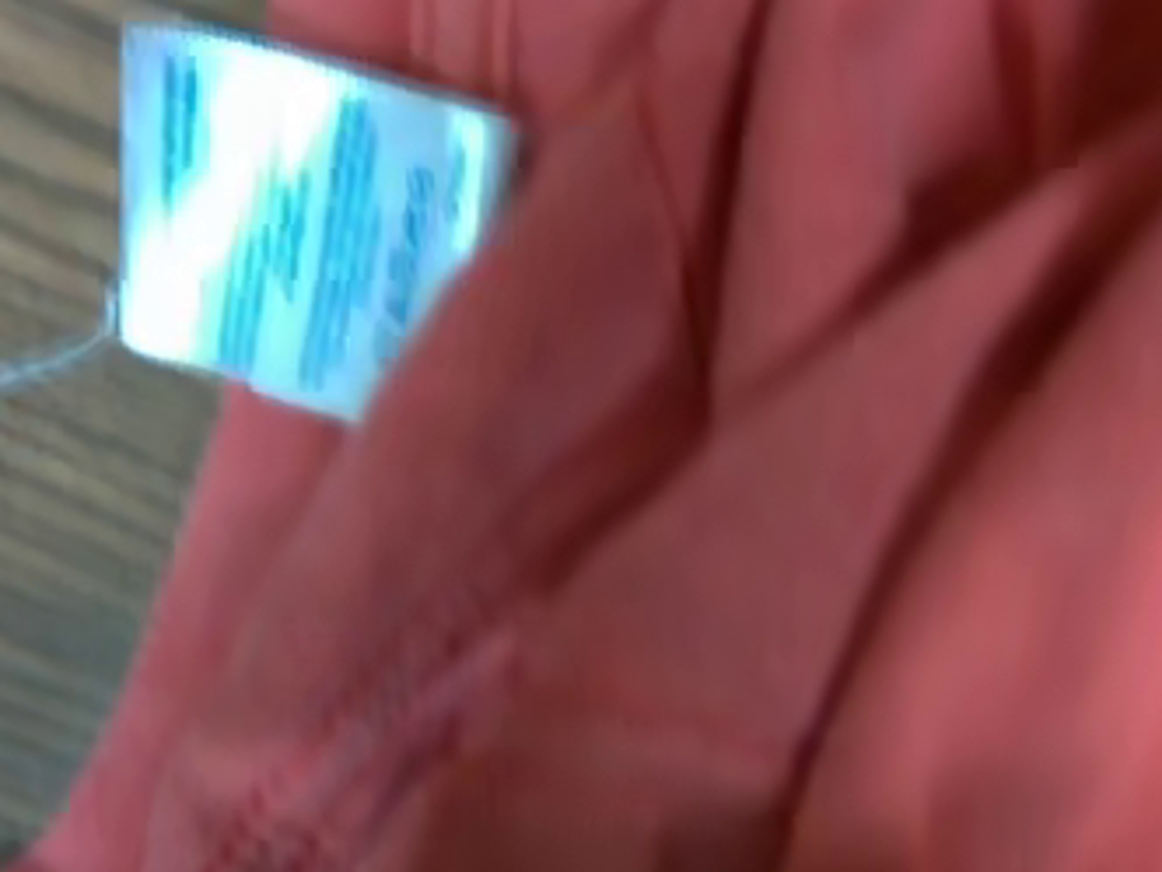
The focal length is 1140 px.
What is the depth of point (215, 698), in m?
0.119
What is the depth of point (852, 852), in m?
0.107
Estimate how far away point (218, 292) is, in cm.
11.3
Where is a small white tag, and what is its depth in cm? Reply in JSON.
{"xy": [306, 218], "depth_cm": 11.1}
